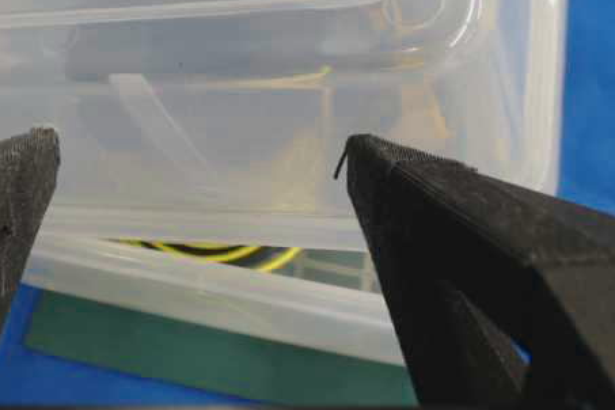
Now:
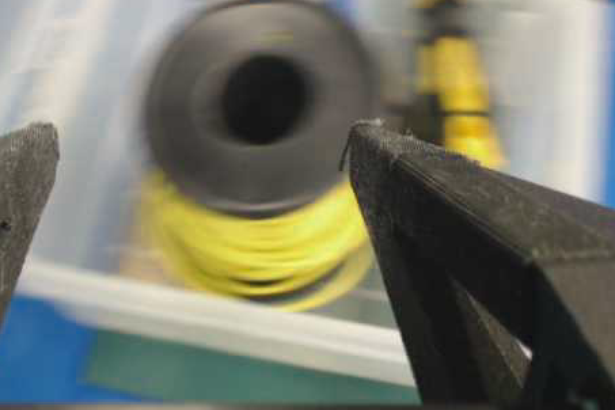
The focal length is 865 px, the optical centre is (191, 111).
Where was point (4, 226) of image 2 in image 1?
on the gripper
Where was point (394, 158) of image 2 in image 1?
on the gripper
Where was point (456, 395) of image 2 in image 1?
on the gripper
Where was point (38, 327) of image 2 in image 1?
out of view
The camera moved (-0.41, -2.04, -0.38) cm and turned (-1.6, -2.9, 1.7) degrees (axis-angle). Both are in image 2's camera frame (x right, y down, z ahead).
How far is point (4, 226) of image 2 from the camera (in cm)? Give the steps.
Same point in image 1: it moves with the camera, so can't triangulate
Estimated depth: about 14.2 cm
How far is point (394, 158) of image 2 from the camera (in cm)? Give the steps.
Same point in image 1: it moves with the camera, so can't triangulate
Estimated depth: about 13.8 cm
